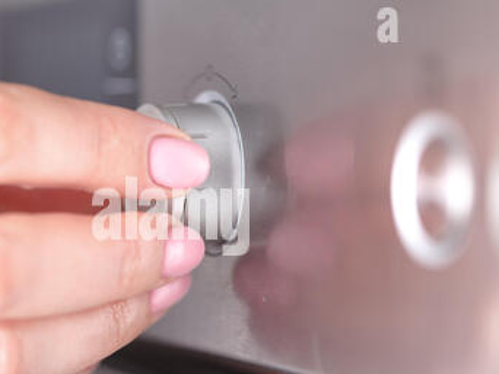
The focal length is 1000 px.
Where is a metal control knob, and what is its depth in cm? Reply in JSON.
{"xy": [223, 162], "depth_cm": 22.9}
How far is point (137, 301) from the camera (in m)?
0.242
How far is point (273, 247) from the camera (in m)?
0.218
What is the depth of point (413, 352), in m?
0.190
